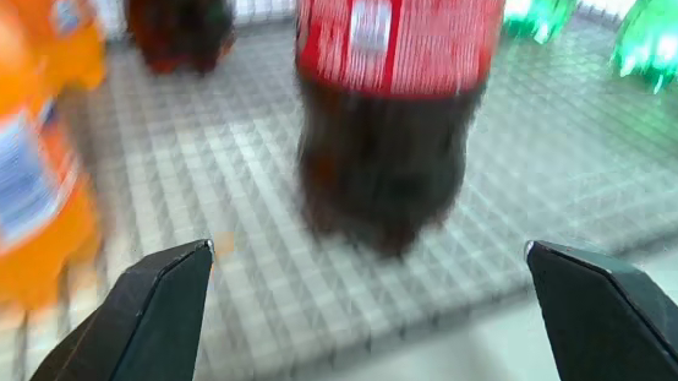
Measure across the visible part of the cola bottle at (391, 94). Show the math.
Real size ≈ 5.2 cm
Endpoints: (302, 94), (481, 96)
Size in pixels = √((481 − 302)² + (96 − 94)²) = 179 px
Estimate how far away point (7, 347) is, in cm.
15.1
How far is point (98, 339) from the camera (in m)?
0.067
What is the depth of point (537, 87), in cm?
30.4
